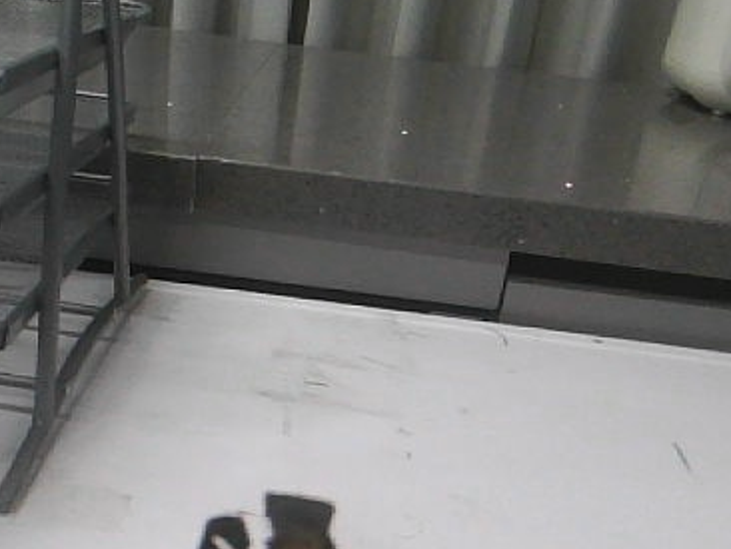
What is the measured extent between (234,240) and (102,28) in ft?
0.691

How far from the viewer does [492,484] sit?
510 mm

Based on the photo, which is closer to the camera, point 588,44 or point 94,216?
point 94,216

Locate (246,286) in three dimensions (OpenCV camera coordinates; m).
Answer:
(-0.085, 0.008, 0.703)

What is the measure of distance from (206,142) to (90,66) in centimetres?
19.7

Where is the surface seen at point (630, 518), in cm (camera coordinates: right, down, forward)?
(12.9, 12.0, 50.1)

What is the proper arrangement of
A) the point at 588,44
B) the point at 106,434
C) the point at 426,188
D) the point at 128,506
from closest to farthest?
1. the point at 128,506
2. the point at 106,434
3. the point at 426,188
4. the point at 588,44

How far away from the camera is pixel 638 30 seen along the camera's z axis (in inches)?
51.93

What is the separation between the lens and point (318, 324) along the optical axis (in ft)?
2.177

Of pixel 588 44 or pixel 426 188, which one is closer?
pixel 426 188

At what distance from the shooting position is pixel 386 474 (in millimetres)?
502

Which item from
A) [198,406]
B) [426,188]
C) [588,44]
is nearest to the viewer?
[198,406]

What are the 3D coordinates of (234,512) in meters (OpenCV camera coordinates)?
(-0.061, 0.111, 0.452)

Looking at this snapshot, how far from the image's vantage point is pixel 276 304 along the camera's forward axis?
68.5 centimetres

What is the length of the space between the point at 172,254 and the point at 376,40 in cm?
69.0

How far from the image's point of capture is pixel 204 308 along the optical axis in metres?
0.661

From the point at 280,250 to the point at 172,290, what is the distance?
81 millimetres

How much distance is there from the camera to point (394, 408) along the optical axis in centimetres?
56.9

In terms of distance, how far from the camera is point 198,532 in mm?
433

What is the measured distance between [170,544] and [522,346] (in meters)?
0.325

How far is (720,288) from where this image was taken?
0.704 meters

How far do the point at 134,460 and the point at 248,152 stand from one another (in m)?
0.276

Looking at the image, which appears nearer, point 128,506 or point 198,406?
point 128,506
